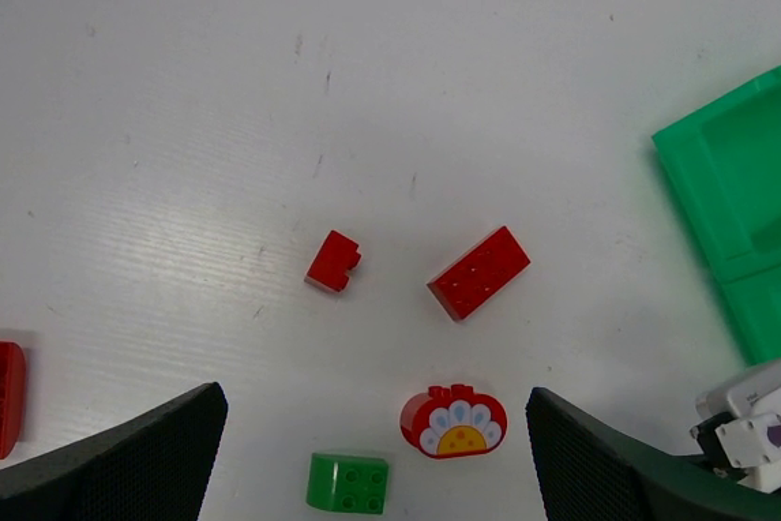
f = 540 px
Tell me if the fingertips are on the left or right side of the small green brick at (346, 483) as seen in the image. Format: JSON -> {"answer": "right"}
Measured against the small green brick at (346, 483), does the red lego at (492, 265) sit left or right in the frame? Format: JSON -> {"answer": "right"}
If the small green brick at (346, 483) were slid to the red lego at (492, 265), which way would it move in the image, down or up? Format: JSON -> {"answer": "up"}
